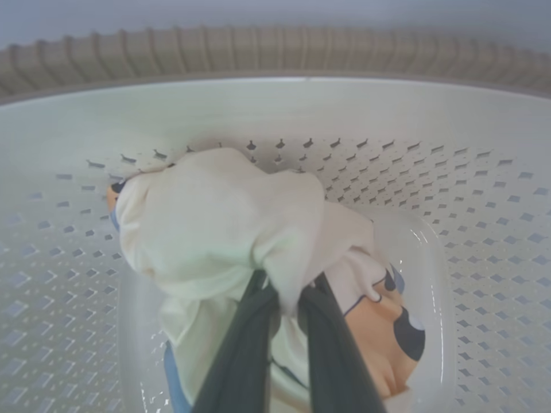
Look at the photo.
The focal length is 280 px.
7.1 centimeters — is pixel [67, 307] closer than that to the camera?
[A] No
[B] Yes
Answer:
[A] No
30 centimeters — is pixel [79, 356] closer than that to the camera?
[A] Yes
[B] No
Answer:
[A] Yes
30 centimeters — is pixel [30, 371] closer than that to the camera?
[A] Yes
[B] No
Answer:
[A] Yes
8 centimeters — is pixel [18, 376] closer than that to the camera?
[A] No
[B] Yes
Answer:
[A] No
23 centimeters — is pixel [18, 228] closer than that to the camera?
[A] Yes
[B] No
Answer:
[A] Yes
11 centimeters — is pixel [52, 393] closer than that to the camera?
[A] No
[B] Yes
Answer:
[A] No
